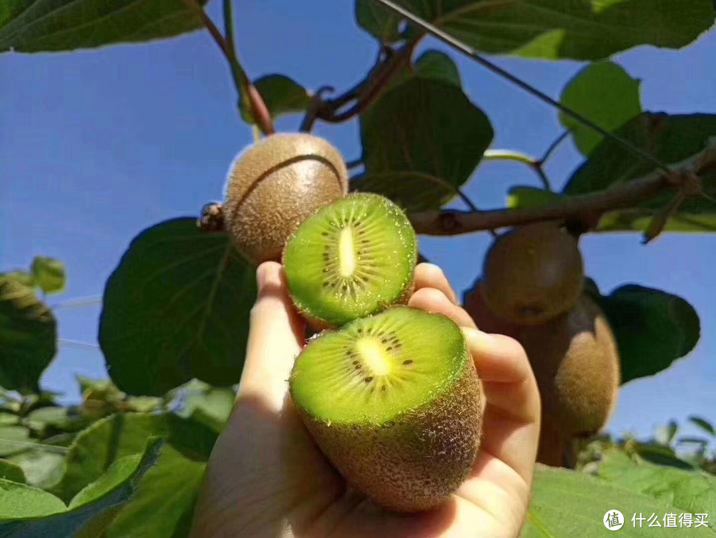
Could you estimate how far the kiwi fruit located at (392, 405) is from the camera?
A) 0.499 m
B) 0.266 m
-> B
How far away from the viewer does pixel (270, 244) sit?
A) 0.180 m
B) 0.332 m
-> B
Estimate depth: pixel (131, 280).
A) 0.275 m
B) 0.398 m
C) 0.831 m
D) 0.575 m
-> B
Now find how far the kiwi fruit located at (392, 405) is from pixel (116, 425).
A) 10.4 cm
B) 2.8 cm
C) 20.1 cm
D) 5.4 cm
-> A
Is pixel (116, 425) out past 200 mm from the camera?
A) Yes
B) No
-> A
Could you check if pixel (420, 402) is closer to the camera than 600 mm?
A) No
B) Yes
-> B
